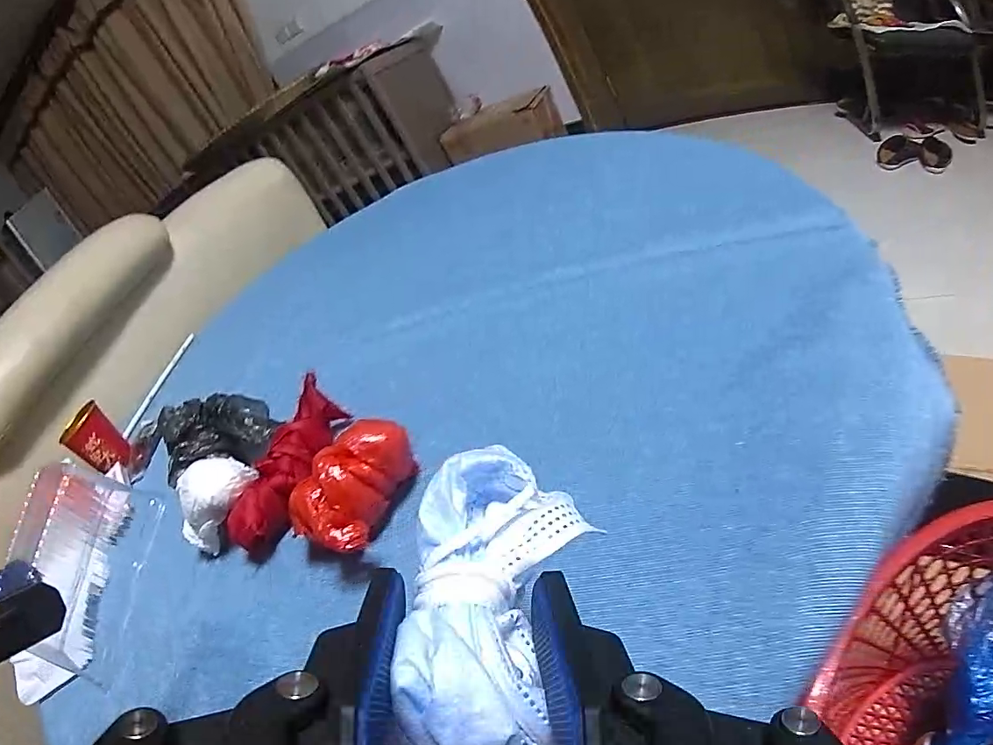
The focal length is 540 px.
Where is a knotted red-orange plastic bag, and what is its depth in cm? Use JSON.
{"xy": [338, 505], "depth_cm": 25.5}
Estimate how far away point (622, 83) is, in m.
2.021
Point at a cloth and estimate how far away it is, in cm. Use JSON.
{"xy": [694, 351], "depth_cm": 25.6}
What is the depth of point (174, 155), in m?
2.705
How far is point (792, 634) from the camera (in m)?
0.146
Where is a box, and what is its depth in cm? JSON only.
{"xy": [528, 117], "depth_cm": 187.9}
